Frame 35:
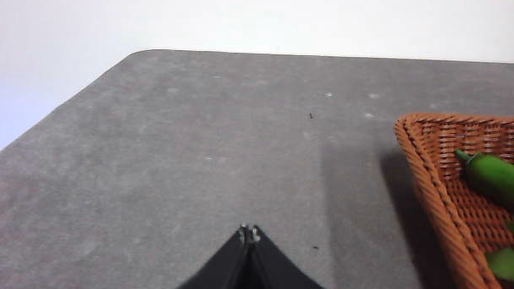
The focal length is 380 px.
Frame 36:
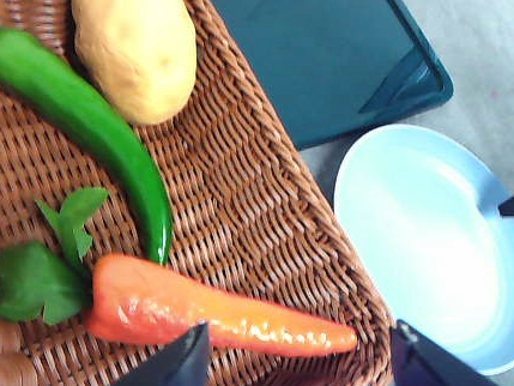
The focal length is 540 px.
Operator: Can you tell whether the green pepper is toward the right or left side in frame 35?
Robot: Right.
